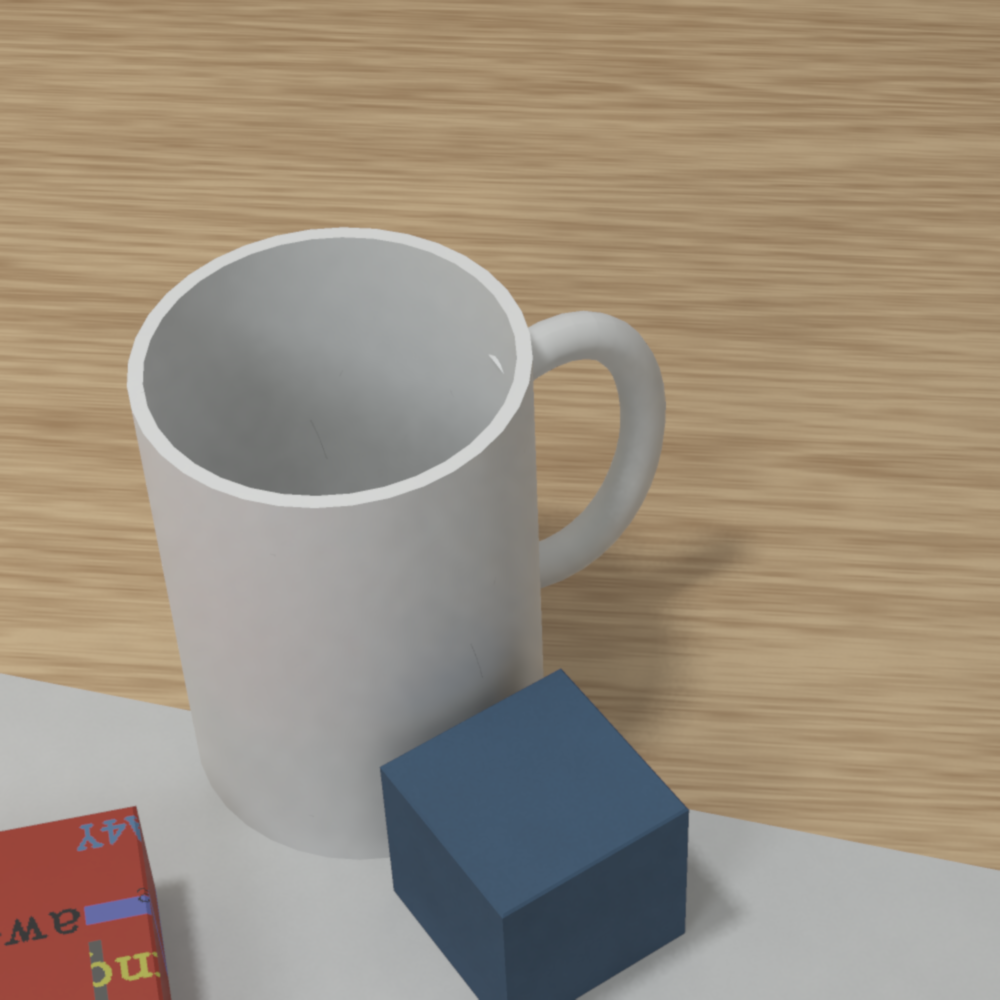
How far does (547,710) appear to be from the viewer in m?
0.51

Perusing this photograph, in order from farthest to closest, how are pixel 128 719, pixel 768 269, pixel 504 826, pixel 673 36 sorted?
pixel 673 36 → pixel 768 269 → pixel 128 719 → pixel 504 826

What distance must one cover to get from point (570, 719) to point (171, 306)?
115 millimetres

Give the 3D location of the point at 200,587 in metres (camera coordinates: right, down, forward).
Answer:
(-0.059, 0.017, 0.496)

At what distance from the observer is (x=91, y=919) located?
0.50 metres

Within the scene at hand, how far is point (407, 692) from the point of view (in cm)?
50.6

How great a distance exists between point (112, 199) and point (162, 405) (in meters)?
0.20

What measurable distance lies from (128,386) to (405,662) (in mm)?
76

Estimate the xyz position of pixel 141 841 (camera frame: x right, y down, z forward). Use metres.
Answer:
(-0.072, 0.069, 0.512)

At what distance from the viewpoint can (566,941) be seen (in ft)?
1.64

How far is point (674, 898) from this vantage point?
516 mm

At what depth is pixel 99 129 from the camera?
721 millimetres

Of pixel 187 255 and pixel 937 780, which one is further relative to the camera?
pixel 187 255

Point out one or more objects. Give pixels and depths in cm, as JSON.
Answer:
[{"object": "mug", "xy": [375, 576], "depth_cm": 47.9}]

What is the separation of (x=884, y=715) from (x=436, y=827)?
122 millimetres

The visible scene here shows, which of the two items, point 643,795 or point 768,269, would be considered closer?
point 643,795

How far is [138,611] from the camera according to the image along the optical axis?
595mm

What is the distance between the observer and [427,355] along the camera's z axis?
1.753 ft
